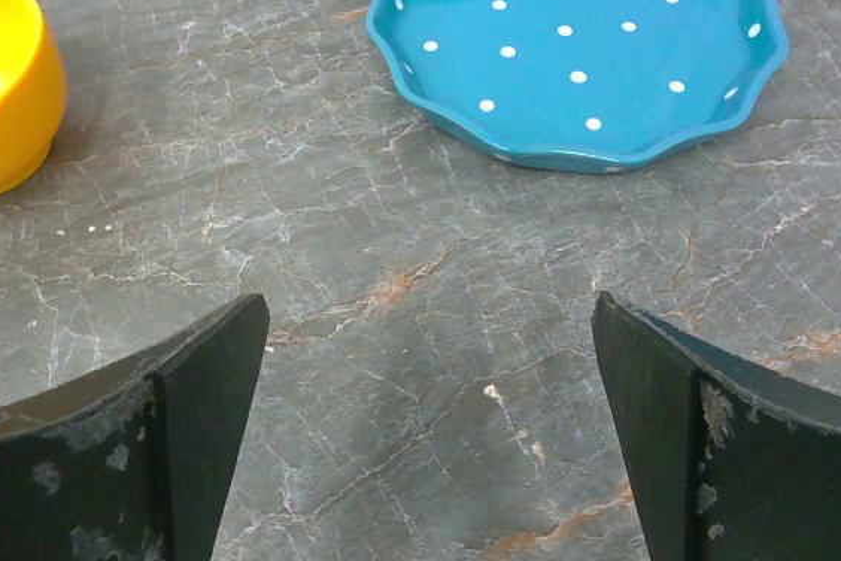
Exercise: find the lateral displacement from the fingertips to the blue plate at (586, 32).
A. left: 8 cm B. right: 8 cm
B.
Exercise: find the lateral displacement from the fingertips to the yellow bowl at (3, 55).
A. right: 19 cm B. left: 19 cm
B.
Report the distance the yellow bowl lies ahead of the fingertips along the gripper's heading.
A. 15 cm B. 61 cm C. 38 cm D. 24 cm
A.
